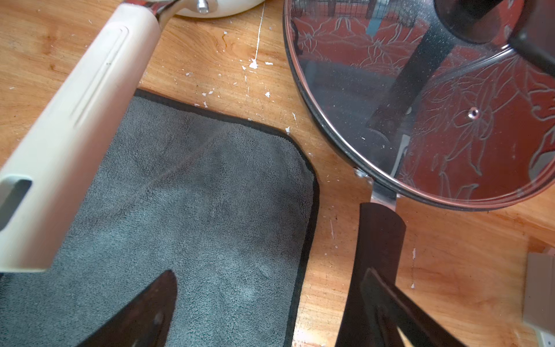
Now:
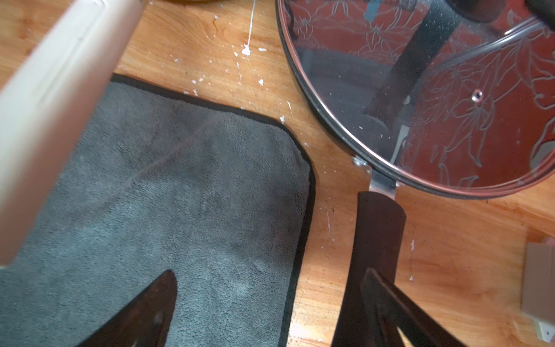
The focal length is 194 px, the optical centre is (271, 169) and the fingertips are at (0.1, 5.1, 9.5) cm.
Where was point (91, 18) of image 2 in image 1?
[117, 44]
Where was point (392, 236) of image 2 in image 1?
[393, 245]
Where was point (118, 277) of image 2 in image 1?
[132, 280]
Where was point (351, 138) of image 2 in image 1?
[352, 152]
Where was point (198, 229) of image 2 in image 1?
[207, 235]
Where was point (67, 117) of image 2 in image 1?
[97, 136]
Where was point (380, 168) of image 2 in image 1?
[381, 180]
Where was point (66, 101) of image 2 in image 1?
[97, 121]
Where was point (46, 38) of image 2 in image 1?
[78, 62]
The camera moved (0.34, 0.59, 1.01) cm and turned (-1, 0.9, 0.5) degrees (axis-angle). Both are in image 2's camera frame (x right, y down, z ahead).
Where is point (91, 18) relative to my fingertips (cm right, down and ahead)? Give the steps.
Same point in image 1: (117, 44)
Lens distortion: small
With the camera's turn undone = (117, 44) rotated by (1, -0.9, -0.5) degrees = (109, 39)
Shift in y = 39 - 18 = 21 px
Pixels from centre = 39 - 169 = -130 px
Depth = (focal length * move down - pixels from centre * move ahead) / shift = (194 * 0.59 - (-130) * 1.01) / 21 = (114.46 - (-131.3)) / 21 = 245.76 / 21 = 11.7 cm
Right of the camera ≈ -10.9 cm
Down from the camera ≈ -8.5 cm
From the fingertips = (right, down, depth) - fingertips = (-10.9, -8.5, 11.7) - (0.1, 5.1, 9.5) = (-11.0, -13.6, 2.2) cm
Would the fingertips close on that exact spot? no
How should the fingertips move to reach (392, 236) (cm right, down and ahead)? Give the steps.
Same point in image 1: (393, 245)
Lens distortion: small
With the camera's turn undone = (393, 245) rotated by (1, -0.9, -0.5) degrees = (389, 239)
Shift in x = 389 - 392 = -3 px, too small to triangulate
Depth by eye ≈ 13.1 cm
Right of the camera ≈ 8.2 cm
Down from the camera ≈ 4.2 cm
From the fingertips = (right, down, depth) - fingertips = (8.2, 4.2, 13.1) - (0.1, 5.1, 9.5) = (8.1, -0.9, 3.6) cm
Would the fingertips close on that exact spot? no
